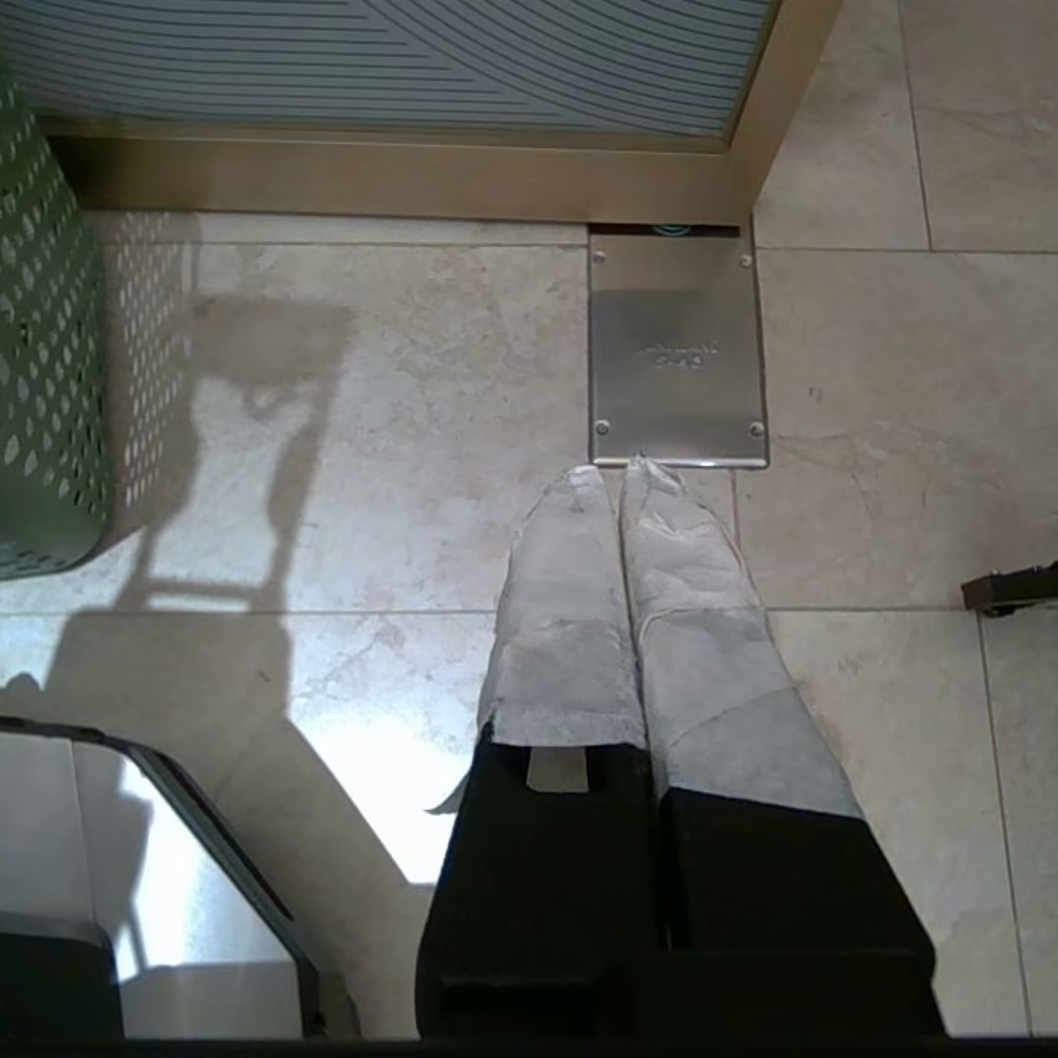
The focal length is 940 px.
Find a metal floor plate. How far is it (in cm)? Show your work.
Location: (679, 347)
Edges: (589, 349), (761, 349)
Span in pixels = 761 - 589 = 172 px
Actual span ~ 14.6 cm
Distance = focal length * actual span / span in pixels = 940 * 14.6 / 172 = 79.8 cm
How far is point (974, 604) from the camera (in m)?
0.717
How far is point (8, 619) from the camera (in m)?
0.738
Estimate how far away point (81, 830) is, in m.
0.440
